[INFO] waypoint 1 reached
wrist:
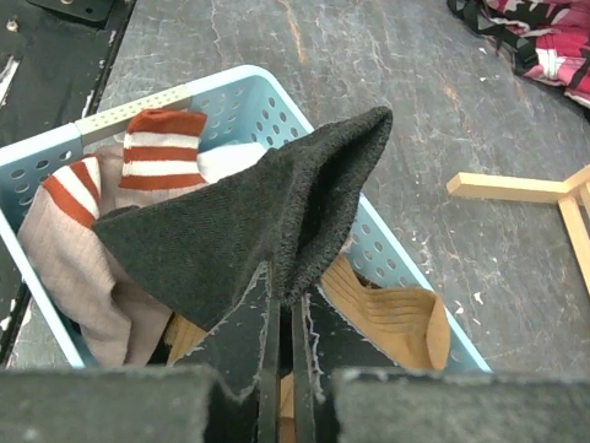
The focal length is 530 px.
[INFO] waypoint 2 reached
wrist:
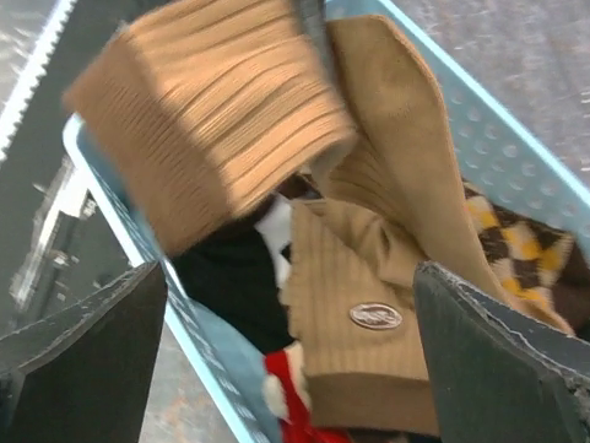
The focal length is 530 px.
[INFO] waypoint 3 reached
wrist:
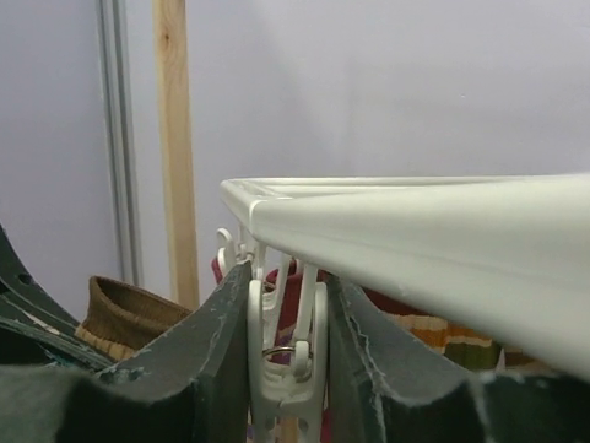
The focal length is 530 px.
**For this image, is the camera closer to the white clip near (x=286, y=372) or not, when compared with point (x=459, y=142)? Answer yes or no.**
Yes.

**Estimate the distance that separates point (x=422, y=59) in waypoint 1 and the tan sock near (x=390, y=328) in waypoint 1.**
33.8 centimeters.

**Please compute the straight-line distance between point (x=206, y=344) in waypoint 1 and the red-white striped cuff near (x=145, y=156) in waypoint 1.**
27.9 centimeters.

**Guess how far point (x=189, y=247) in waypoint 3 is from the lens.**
46.0 centimeters.

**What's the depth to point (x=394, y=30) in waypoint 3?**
50.9 centimeters.

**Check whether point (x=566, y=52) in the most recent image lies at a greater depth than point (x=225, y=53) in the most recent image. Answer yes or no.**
No.

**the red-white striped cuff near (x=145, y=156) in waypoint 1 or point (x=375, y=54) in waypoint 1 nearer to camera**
The red-white striped cuff near (x=145, y=156) in waypoint 1.

